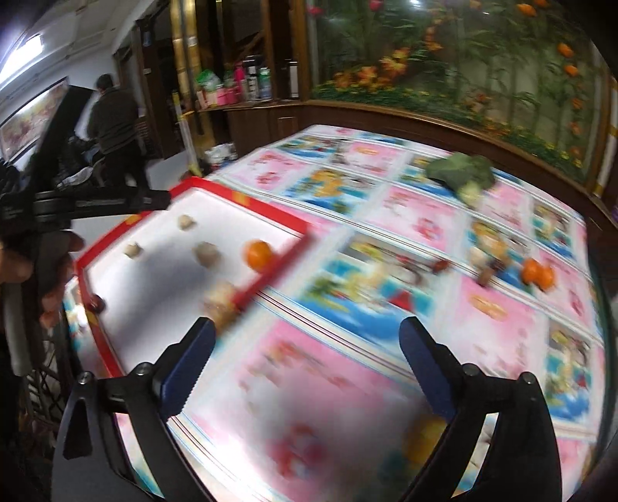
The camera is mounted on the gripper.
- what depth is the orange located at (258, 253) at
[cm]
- 23 cm
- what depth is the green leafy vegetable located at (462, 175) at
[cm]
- 31 cm
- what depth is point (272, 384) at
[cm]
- 16 cm
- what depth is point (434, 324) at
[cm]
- 18 cm
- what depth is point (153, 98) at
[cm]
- 225 cm
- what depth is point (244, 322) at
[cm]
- 20 cm
